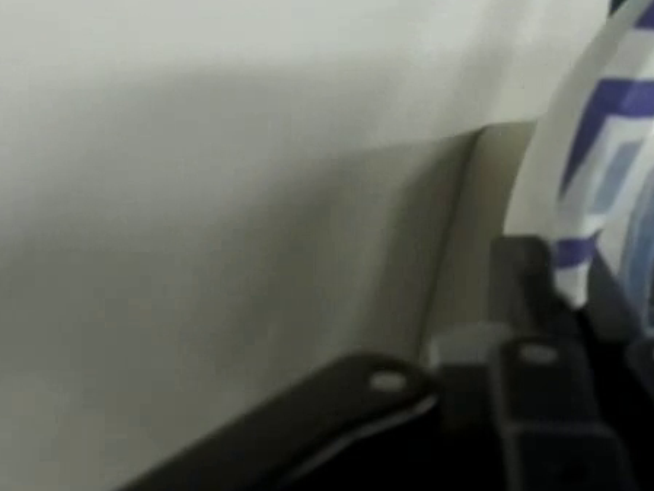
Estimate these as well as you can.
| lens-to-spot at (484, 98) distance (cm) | 34.8 |
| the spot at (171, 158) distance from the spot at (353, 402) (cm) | 16.0 |
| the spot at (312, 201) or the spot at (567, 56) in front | spot at (312, 201) |
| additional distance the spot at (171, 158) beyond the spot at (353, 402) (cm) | 15.0 |
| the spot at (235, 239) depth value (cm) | 29.5 |
